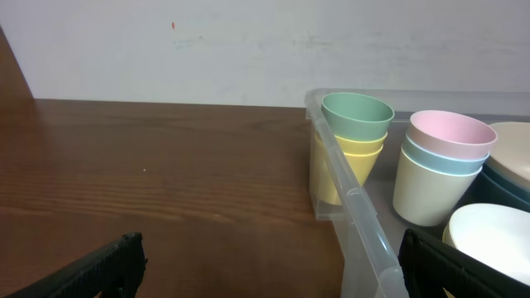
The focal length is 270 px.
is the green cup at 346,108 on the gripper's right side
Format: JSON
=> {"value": true}
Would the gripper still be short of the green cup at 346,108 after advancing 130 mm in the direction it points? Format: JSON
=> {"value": true}
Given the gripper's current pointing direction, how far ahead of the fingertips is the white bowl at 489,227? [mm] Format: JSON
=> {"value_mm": 116}
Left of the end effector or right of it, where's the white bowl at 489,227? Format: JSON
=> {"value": "right"}
